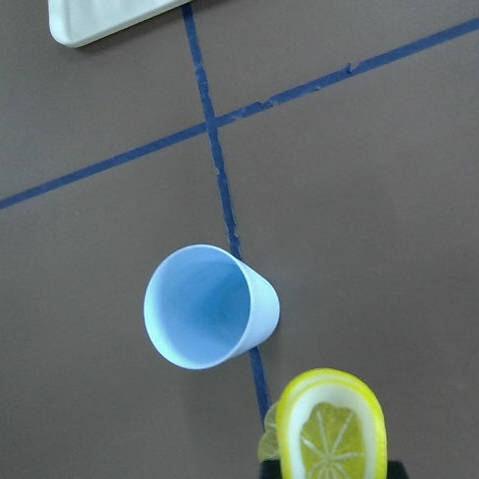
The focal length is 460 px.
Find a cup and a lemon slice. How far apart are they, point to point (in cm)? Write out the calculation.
Cup: pixel (196, 328), depth ~ 34.1 cm
Lemon slice: pixel (330, 428), depth ~ 14.0 cm
Difference across the image ~ 8.4 cm
Depth difference = 34.1 - 14.0 = 20.1 cm
Distance = sqrt(difference across the image**2 + depth difference**2) = sqrt(8.4**2 + 20.1**2) = 21.8 cm
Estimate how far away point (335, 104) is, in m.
0.378
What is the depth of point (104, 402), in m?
0.390
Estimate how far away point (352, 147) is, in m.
0.367
